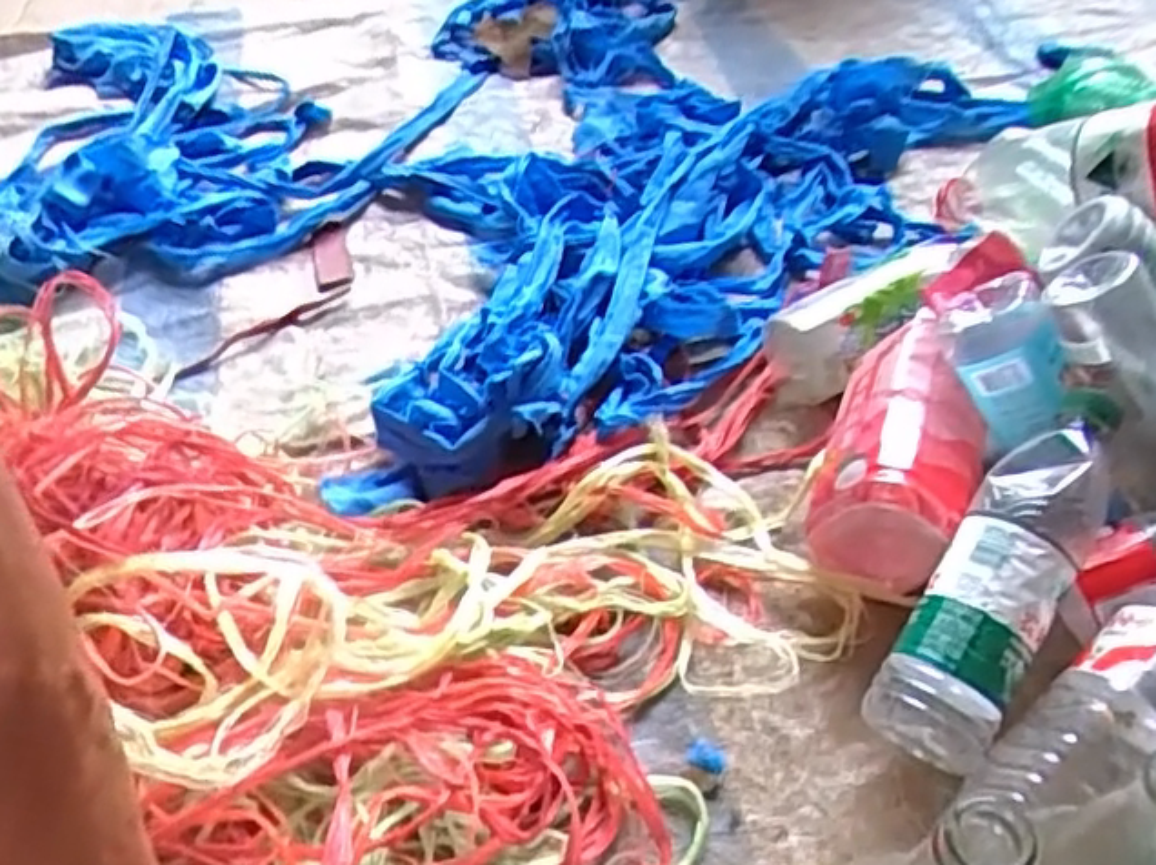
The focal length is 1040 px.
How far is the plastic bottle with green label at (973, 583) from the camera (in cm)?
56.9
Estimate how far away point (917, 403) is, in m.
0.622
